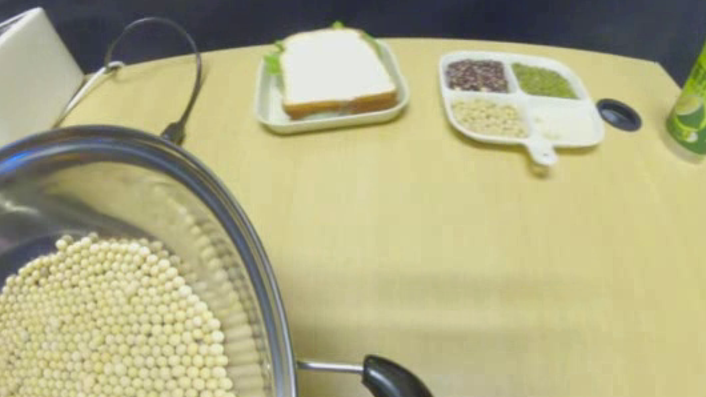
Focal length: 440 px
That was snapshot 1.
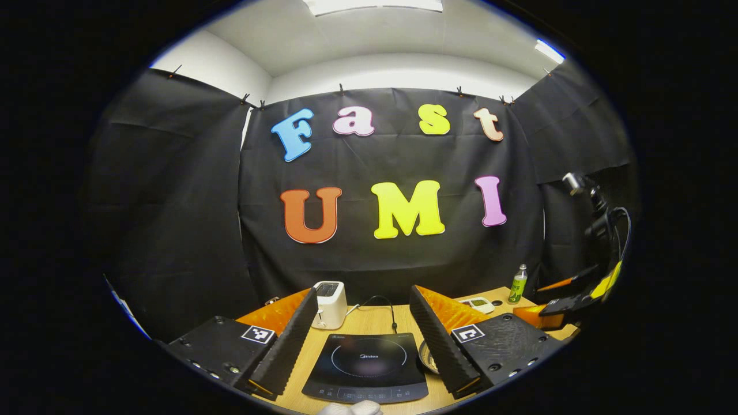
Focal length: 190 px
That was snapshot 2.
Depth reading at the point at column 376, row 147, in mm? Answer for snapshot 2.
851

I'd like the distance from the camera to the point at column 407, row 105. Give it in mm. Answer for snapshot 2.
850

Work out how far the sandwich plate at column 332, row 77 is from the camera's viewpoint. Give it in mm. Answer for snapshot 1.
408

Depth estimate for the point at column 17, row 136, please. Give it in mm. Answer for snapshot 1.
386

